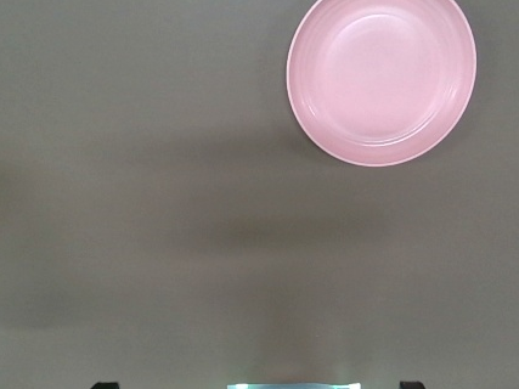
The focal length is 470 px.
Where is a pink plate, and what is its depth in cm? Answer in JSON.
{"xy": [382, 51], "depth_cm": 50.1}
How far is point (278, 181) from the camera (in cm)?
56.3
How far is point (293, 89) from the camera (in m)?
0.501
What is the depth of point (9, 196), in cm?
57.4
